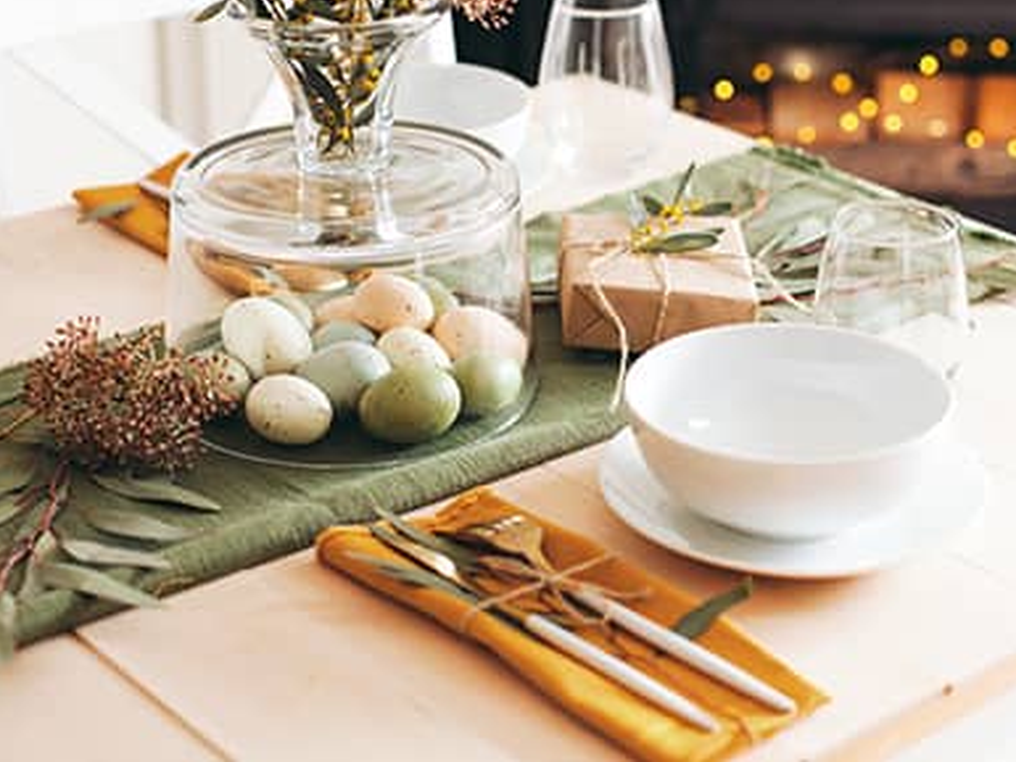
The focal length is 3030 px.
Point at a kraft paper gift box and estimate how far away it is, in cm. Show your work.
Pixel: (647, 283)
Opposite edges: (560, 286), (753, 280)
Apparent size = √((753 - 560)² + (286 - 280)²) = 193 px
True size ≈ 10.4 cm
Depth = focal length × true size / apparent size = 3030 × 10.4 / 193 = 163.3 cm
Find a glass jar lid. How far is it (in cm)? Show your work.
Pixel: (347, 204)
Opposite edges: (172, 201), (518, 193)
Apparent size = √((518 - 172)² + (201 - 193)²) = 346 px
True size ≈ 17.8 cm
Depth = focal length × true size / apparent size = 3030 × 17.8 / 346 = 155.9 cm
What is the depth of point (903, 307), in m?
1.54
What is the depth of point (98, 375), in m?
1.50
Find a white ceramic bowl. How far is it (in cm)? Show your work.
Pixel: (785, 425)
Opposite edges: (632, 417), (940, 425)
Apparent size = √((940 - 632)² + (425 - 417)²) = 308 px
True size ≈ 15.4 cm
Depth = focal length × true size / apparent size = 3030 × 15.4 / 308 = 151.5 cm
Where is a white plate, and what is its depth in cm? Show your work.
Pixel: (798, 557)
Opposite edges: (616, 515), (972, 520)
Apparent size = √((972 - 616)² + (520 - 515)²) = 356 px
True size ≈ 17.2 cm
Depth = focal length × true size / apparent size = 3030 × 17.2 / 356 = 146.4 cm
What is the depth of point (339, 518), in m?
1.47
